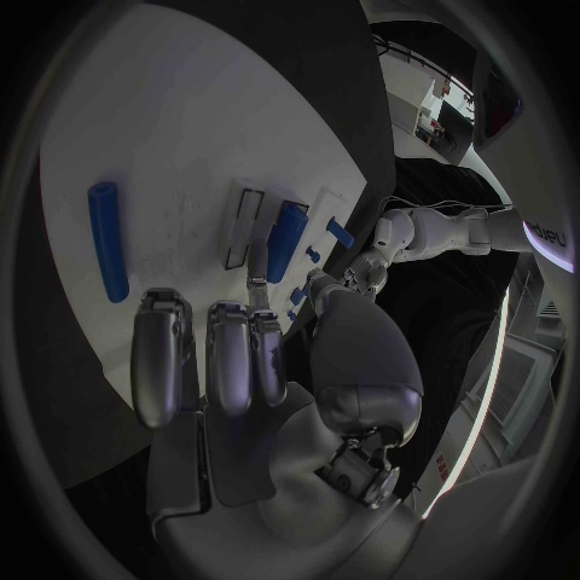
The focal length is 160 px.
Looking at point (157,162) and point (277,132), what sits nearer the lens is point (157,162).
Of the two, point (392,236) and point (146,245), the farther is point (392,236).
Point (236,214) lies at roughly 10 cm from the camera.
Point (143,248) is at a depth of 7 cm.
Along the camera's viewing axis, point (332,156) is 16 cm out.
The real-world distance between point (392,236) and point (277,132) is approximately 40 cm.
